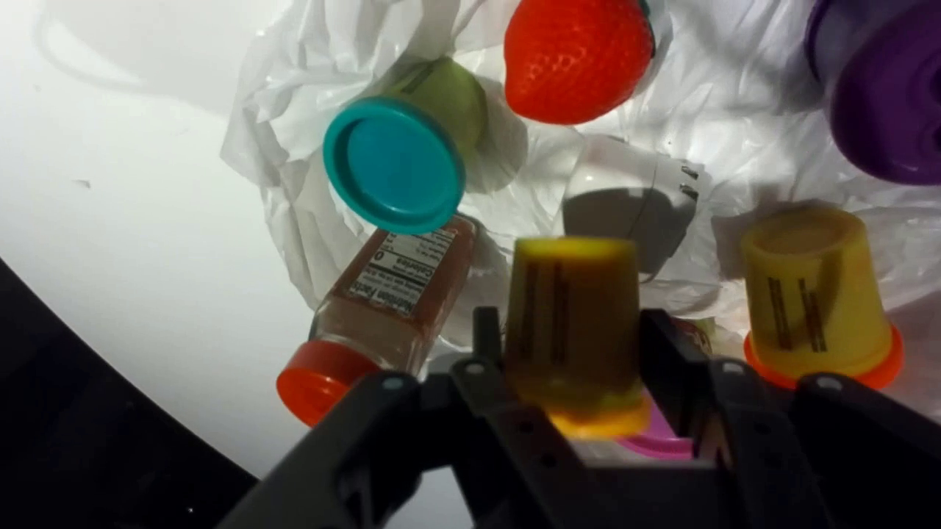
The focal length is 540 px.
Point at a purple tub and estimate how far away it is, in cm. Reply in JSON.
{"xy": [894, 95], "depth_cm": 12.0}
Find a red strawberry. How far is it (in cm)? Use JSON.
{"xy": [577, 59], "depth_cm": 15.5}
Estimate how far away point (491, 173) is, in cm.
23.1
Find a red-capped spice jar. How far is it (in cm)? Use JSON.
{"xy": [390, 302], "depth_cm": 21.0}
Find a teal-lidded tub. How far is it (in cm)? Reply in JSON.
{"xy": [397, 161], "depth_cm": 18.6}
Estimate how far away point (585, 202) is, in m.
0.197
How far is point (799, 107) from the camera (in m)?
0.178
